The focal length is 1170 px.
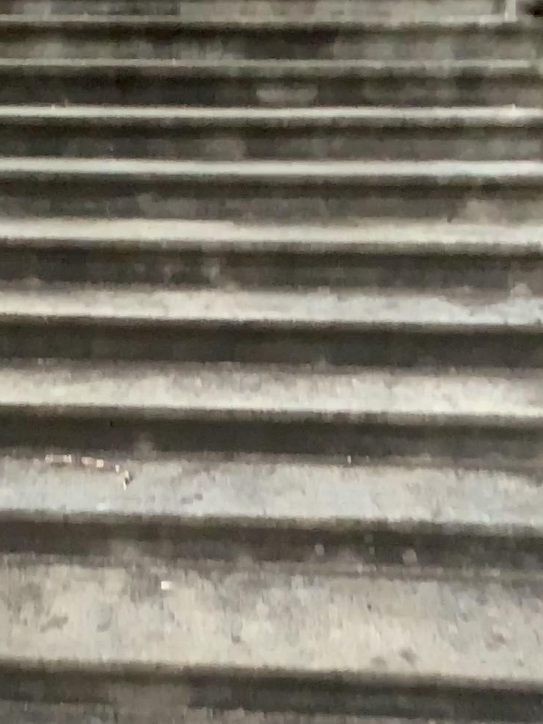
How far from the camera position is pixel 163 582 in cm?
240

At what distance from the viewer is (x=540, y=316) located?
3040 millimetres

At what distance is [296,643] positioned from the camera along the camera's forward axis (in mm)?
2226

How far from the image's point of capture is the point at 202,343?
309cm

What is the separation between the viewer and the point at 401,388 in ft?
9.54

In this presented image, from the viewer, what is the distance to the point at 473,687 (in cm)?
217

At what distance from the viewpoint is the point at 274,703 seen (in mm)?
2204

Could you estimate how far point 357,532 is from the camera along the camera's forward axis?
2519mm

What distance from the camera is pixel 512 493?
8.45ft

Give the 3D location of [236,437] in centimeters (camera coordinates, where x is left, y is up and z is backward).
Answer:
(9, -18, -280)
